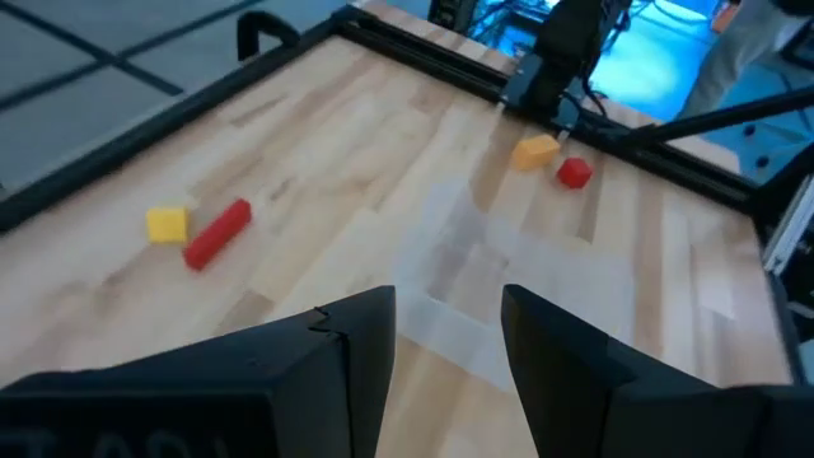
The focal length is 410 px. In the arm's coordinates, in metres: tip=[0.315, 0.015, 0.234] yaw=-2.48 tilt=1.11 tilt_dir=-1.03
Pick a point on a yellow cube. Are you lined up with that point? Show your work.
Yellow cube: pixel (168, 220)
Going straight down, the gripper lands: below the picture
Gap right in the picture ≈ -0.185 m
Gap up in the picture ≈ 0.202 m
Picture right, in the arm's axes = (cos(yaw), sin(yaw)) = (cos(-2.48), sin(-2.48)) = (-0.789, -0.614)
Picture up, in the arm's axes = (-sin(yaw), cos(yaw)) = (0.614, -0.789)
Move = gap right × picture right + gap up × picture up = -0.185 × (-0.789, -0.614) + 0.202 × (0.614, -0.789) = (0.270, -0.046) m
Target = tip + move = (0.315, 0.015) + (0.270, -0.046) = (0.585, -0.031) m
Length of the move = √(0.270² + (-0.046)²) = 0.274 m
Lined up (within 0.02 m)? 0.274 ≥ 0.02, so no
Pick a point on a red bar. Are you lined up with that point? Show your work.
Red bar: pixel (233, 220)
Going straight down, the gripper lands: below the picture
Gap right in the picture ≈ -0.128 m
Gap up in the picture ≈ 0.208 m
Picture right, in the arm's axes = (cos(yaw), sin(yaw)) = (cos(-2.48), sin(-2.48)) = (-0.789, -0.614)
Picture up, in the arm's axes = (-sin(yaw), cos(yaw)) = (0.614, -0.789)
Move = gap right × picture right + gap up × picture up = -0.128 × (-0.789, -0.614) + 0.208 × (0.614, -0.789) = (0.229, -0.086) m
Target = tip + move = (0.315, 0.015) + (0.229, -0.086) = (0.544, -0.071) m
Length of the move = √(0.229² + (-0.086)²) = 0.245 m
Lined up (within 0.02 m)? 0.245 ≥ 0.02, so no
